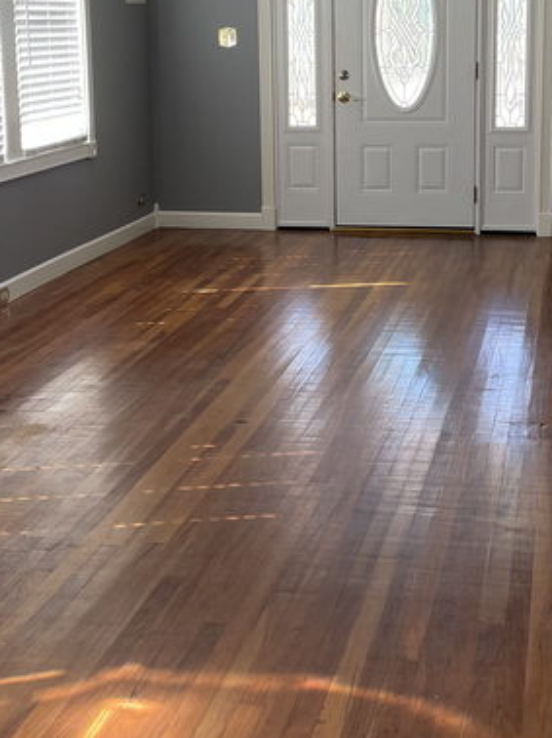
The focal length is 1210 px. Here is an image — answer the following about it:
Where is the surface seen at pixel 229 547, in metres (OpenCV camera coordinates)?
(-0.13, 0.50, 3.48)

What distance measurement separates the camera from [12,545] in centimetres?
354

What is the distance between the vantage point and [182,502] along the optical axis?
3.80 meters

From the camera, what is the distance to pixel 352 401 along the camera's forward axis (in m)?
4.69

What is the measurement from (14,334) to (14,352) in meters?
0.31

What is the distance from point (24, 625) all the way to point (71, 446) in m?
1.28

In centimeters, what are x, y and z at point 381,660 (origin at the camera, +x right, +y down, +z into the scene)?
(25, 67, 287)

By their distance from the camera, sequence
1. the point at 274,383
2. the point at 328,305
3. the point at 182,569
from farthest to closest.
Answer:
the point at 328,305 > the point at 274,383 > the point at 182,569

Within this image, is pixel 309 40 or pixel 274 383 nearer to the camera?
pixel 274 383

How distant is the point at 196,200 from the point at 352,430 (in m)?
4.45

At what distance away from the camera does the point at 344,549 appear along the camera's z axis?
3.44 meters

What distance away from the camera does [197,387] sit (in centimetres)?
492

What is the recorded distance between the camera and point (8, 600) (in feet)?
10.6

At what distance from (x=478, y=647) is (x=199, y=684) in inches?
26.1

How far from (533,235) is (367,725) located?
19.1 feet

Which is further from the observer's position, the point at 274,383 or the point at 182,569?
the point at 274,383

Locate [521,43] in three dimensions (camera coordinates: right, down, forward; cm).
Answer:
(161, -213, 769)

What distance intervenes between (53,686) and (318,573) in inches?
31.7

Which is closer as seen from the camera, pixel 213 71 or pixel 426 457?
pixel 426 457

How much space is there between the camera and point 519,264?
23.4 feet

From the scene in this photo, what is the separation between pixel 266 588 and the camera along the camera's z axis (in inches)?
127

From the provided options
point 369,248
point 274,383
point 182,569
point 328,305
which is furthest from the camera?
point 369,248

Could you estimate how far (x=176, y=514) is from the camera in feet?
12.2
